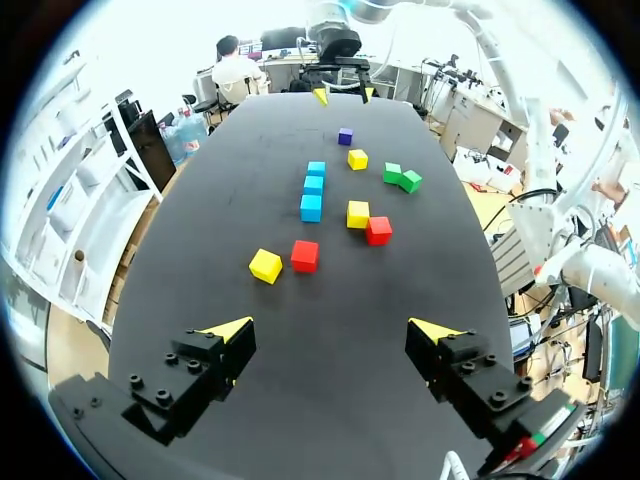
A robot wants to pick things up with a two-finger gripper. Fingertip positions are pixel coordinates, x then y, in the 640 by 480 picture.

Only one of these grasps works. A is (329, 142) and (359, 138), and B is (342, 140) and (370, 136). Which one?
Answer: A

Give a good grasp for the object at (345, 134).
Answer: [[334, 138], [355, 141]]

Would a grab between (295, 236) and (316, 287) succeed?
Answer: Yes

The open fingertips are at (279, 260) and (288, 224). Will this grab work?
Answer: No

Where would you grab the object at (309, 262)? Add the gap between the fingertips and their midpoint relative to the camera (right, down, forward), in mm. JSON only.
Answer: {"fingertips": [[286, 258], [324, 261]], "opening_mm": 53, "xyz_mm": [-33, 20, 287]}

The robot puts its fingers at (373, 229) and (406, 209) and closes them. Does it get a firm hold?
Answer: No

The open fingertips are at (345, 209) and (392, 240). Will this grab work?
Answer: Yes

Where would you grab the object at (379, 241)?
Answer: [[343, 211], [391, 241]]

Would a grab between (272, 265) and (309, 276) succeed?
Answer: No

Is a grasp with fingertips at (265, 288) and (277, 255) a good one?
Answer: Yes

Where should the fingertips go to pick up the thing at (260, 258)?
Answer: [[256, 288], [276, 251]]

